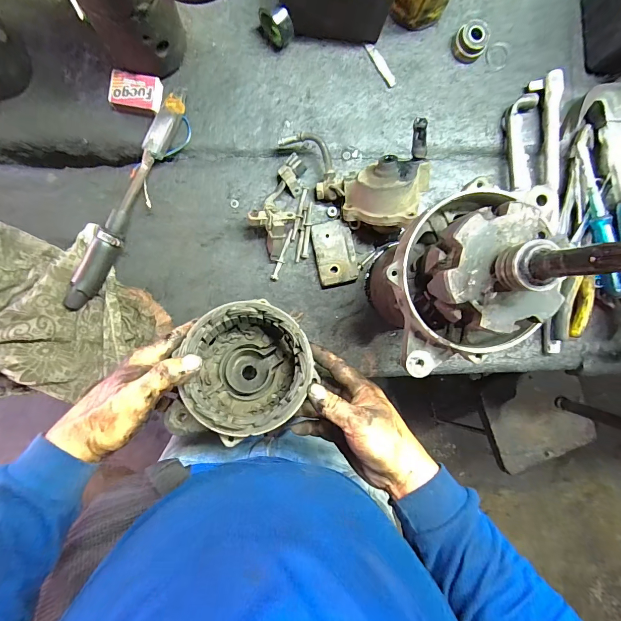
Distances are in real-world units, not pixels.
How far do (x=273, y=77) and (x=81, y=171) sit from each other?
26.4cm

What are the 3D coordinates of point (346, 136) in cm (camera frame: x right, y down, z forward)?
(4.6, -22.1, 43.8)

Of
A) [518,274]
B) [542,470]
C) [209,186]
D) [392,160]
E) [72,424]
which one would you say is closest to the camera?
[518,274]

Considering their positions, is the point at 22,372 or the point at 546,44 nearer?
the point at 22,372

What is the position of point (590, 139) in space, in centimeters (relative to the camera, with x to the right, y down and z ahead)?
(36.8, -22.5, 45.3)

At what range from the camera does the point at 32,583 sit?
0.251 m

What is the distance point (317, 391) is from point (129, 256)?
0.295 metres

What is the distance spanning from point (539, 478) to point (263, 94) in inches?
63.60

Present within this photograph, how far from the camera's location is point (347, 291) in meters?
0.453

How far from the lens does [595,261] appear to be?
16.9cm

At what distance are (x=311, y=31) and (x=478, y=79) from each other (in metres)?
0.222

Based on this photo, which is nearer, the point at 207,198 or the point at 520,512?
the point at 207,198

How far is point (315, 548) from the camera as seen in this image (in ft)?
0.735

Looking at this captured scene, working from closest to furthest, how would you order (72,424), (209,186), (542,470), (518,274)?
(518,274) < (72,424) < (209,186) < (542,470)

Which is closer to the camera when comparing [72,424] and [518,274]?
[518,274]

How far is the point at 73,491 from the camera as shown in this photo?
0.277m

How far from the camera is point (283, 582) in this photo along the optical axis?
204 mm

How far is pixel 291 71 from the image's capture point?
426 millimetres

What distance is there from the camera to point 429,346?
30.4 cm

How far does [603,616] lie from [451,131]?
2029 mm

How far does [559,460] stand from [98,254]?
1.684 m

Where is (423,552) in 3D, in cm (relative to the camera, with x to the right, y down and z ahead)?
(9.9, 21.2, 30.2)

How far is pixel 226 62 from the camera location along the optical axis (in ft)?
1.386
